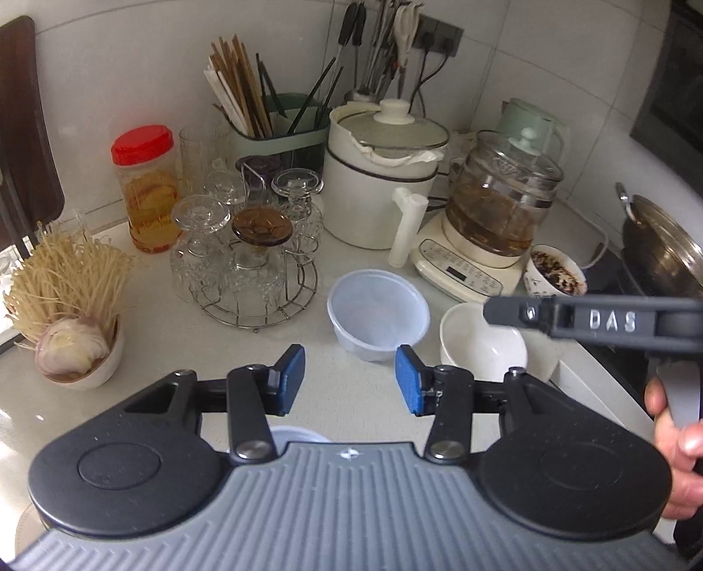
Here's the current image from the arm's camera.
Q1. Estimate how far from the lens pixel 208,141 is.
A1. Roughly 0.400 m

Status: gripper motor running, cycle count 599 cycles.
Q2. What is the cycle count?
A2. 599 cycles

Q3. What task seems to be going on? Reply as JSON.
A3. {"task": "handling bowls on a kitchen counter with a gripper"}

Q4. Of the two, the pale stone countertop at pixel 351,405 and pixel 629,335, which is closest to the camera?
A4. Pixel 629,335

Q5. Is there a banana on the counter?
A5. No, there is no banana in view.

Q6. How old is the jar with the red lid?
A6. Can't tell from the photo.

